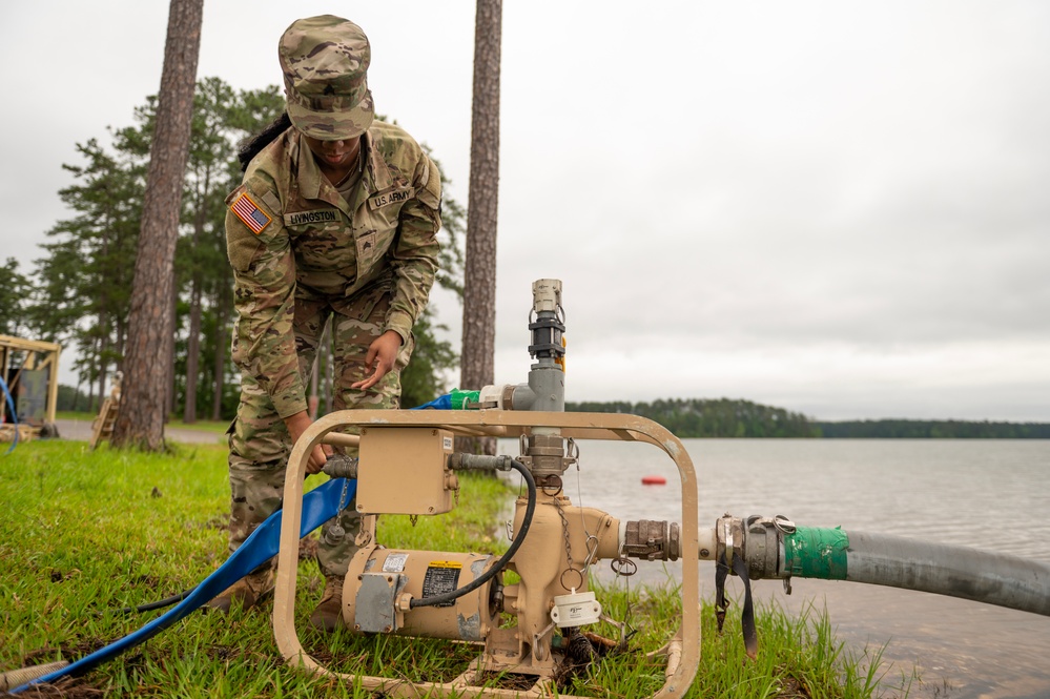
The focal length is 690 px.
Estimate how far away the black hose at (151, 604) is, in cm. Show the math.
Edge pixels: (116, 611), (194, 589)
True size ≈ 29.3 cm
Apparent size = √((194 − 116)² + (611 − 589)²) = 81 px
Distance from the camera = focal length × true size ÷ apparent size = 690 × 29.3 ÷ 81 = 249.6 cm
